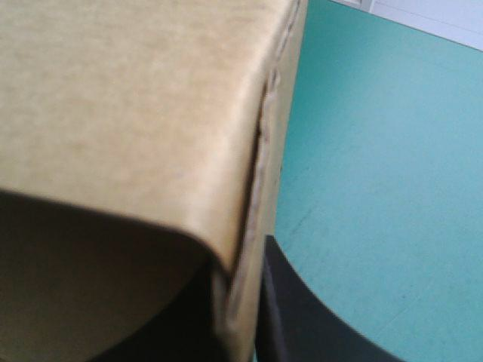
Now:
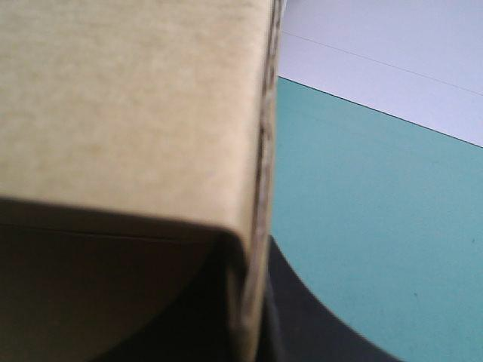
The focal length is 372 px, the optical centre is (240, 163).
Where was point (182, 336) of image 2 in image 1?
on the gripper
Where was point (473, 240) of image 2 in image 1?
out of view
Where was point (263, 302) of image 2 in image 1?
on the gripper
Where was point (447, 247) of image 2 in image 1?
out of view
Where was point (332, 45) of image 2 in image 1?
out of view
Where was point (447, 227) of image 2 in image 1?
out of view
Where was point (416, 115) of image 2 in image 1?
out of view
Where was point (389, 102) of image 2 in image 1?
out of view
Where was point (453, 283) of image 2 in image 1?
out of view
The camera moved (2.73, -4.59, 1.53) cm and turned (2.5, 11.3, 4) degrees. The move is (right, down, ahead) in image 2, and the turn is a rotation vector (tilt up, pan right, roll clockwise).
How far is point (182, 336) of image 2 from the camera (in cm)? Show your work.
Match in image 1: it moves with the camera, so can't triangulate
Depth ≈ 6.6 cm
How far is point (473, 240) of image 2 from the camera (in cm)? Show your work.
Match in image 1: out of view, so can't triangulate
Depth ≈ 33.0 cm
